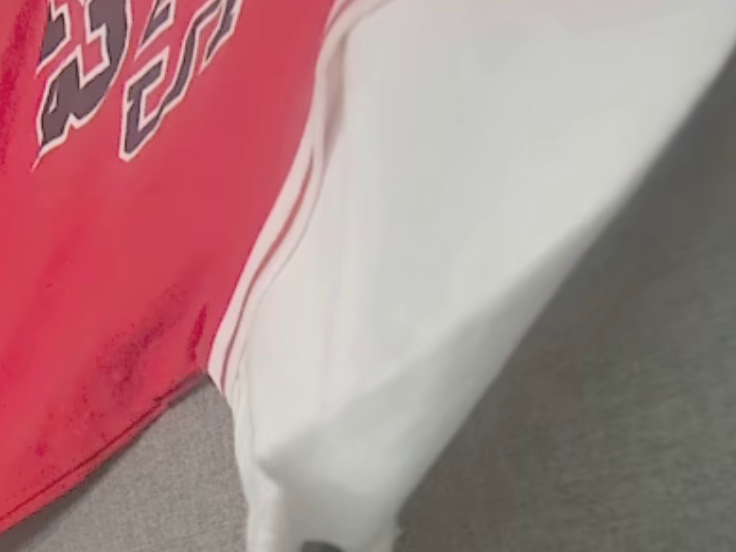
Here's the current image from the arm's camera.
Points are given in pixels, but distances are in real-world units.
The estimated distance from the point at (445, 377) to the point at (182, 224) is 13 centimeters.
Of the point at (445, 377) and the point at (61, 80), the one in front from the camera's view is the point at (445, 377).
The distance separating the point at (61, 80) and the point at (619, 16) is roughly 25 centimeters.
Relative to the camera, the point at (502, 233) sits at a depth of 14 centimeters.
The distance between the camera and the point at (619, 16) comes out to 14 centimeters.
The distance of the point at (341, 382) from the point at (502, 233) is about 3 centimeters.
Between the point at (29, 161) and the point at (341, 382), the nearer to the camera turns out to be the point at (341, 382).
